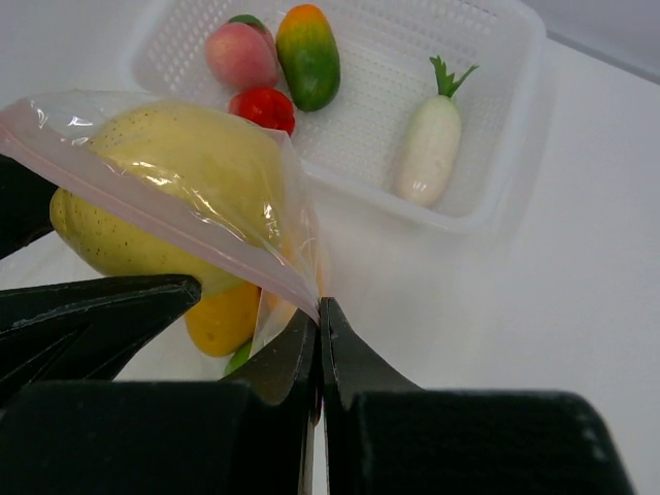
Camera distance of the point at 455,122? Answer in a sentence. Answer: Measured from the camera, the point at 455,122 is 412 mm away.
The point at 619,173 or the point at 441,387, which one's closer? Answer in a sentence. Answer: In this photo, of the point at 441,387 and the point at 619,173, the one closer to the camera is the point at 441,387.
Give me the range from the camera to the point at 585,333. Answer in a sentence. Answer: The depth of the point at 585,333 is 426 mm.
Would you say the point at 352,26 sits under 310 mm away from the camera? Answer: no
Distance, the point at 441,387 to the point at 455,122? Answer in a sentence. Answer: A string stretched from the point at 441,387 to the point at 455,122 would measure 267 mm.
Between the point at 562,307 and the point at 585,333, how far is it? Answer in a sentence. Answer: The direct distance between the point at 585,333 and the point at 562,307 works out to 35 mm.
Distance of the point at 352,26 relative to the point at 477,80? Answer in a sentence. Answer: The point at 477,80 and the point at 352,26 sit about 162 mm from each other.
